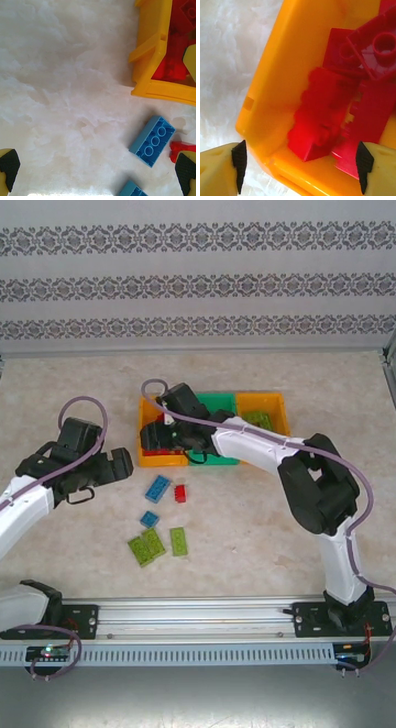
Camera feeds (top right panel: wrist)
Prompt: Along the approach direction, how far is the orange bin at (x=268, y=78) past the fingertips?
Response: Measured along the approach axis, the fingertips are short of the orange bin at (x=268, y=78) by 3.3 cm.

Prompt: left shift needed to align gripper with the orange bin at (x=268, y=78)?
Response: Yes.

